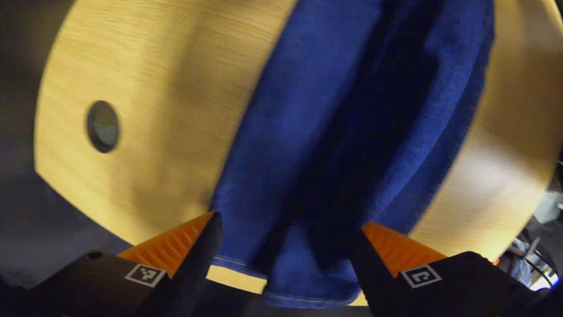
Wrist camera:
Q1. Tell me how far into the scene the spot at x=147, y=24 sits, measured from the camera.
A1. 5.3 in

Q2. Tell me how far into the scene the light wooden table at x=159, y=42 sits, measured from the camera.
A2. 5.6 in

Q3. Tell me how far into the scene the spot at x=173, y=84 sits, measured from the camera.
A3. 6.0 in

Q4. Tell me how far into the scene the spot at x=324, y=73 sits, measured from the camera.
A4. 5.4 in

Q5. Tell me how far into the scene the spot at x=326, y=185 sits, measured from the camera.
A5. 6.0 in

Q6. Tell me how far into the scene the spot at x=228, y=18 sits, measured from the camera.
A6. 5.3 in

